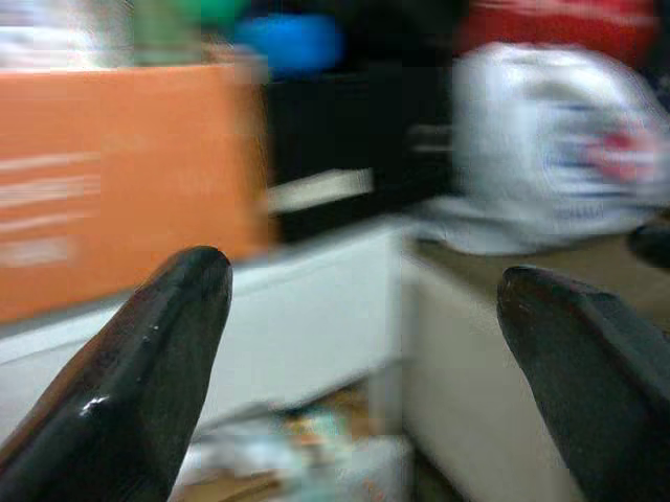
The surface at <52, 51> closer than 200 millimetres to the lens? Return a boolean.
false

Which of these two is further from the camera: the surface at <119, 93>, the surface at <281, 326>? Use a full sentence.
Of the surface at <119, 93> and the surface at <281, 326>, the one farther from the camera is the surface at <281, 326>.

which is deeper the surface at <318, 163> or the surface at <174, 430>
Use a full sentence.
Of the two, the surface at <318, 163> and the surface at <174, 430>, the farther is the surface at <318, 163>.

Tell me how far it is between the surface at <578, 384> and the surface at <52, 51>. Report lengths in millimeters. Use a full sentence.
The surface at <578, 384> and the surface at <52, 51> sit about 326 millimetres from each other.

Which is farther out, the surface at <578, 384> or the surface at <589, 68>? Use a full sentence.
Of the surface at <578, 384> and the surface at <589, 68>, the one farther from the camera is the surface at <589, 68>.

